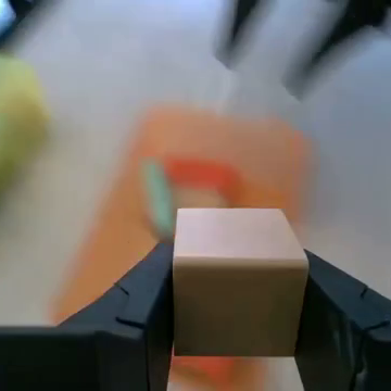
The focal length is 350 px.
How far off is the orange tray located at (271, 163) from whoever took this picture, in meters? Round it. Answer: 0.29 m
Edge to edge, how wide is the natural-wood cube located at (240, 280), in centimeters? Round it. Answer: 3 cm
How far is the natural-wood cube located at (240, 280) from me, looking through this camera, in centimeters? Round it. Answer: 8 cm
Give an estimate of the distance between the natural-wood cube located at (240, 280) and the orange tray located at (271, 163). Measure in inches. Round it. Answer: 9 in
